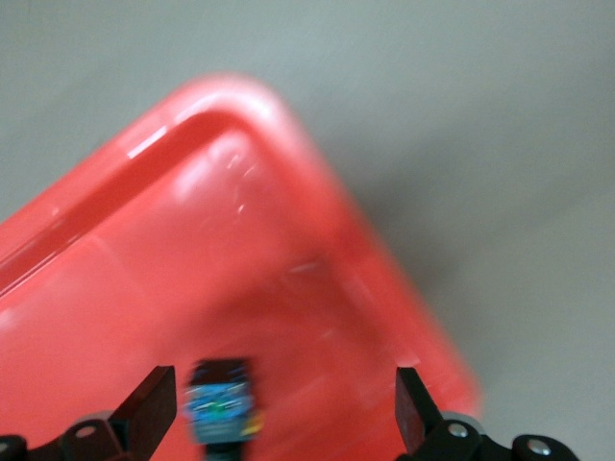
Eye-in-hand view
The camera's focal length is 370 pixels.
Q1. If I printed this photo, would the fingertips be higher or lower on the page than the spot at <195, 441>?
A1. higher

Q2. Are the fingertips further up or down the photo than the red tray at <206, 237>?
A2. down

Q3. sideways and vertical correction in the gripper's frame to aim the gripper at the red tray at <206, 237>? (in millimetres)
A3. 50 mm left; 56 mm up

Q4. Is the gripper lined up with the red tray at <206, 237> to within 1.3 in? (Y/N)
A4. N

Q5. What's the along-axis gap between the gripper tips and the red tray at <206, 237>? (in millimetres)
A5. 54 mm

